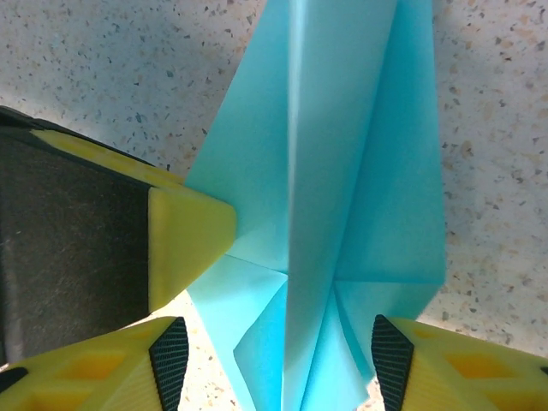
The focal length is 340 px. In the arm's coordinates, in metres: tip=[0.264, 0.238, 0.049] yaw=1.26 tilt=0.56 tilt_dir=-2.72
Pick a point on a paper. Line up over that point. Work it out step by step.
Paper: pixel (320, 150)
Going straight down, the gripper lands at: (306, 306)
Offset right in the image ≈ 0.005 m
Offset up in the image ≈ 0.052 m
Image right, in the arm's axes = (cos(yaw), sin(yaw)) = (cos(1.26), sin(1.26)) = (0.306, 0.952)
Image up, in the arm's axes = (-sin(yaw), cos(yaw)) = (-0.952, 0.306)
Move = offset right * image right + offset up * image up = 0.005 * (0.306, 0.952) + 0.052 * (-0.952, 0.306) = (-0.048, 0.021) m
Goal = tip + move = (0.264, 0.238) + (-0.048, 0.021) = (0.216, 0.259) m
Distance to move = sqrt((-0.048)^2 + 0.021^2) = 0.052 m
Lined up to begin with (within 0.02 m)? 0.052 >= 0.02, so no
